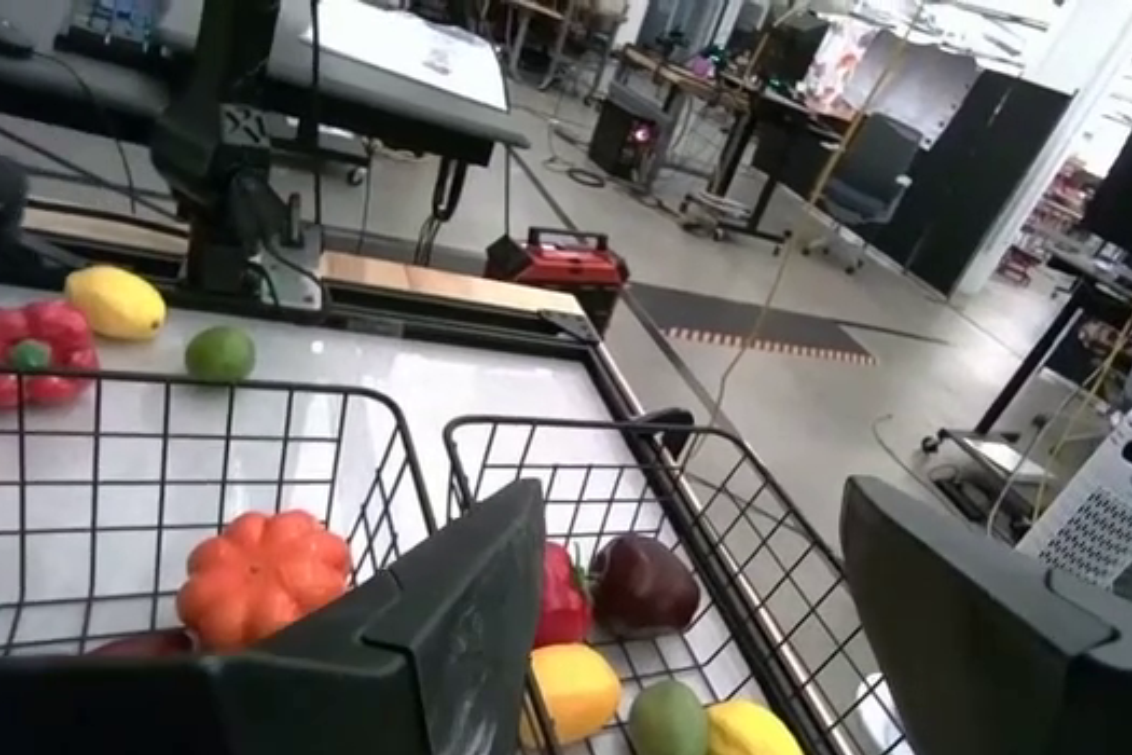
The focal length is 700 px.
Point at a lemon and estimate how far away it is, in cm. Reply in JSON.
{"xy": [119, 303], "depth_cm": 54.1}
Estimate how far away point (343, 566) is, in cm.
37.9
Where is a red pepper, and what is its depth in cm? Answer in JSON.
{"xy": [29, 337], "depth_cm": 48.1}
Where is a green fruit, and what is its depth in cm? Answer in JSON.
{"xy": [667, 710], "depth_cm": 40.0}
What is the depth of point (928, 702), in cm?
8.1
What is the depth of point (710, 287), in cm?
431.9
